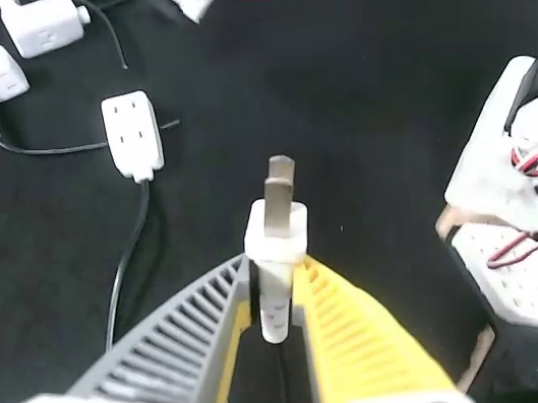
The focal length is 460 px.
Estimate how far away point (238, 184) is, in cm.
30.6
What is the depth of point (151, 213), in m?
0.300
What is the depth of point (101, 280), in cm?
28.3
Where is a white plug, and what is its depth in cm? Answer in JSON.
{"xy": [128, 114], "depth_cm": 30.2}
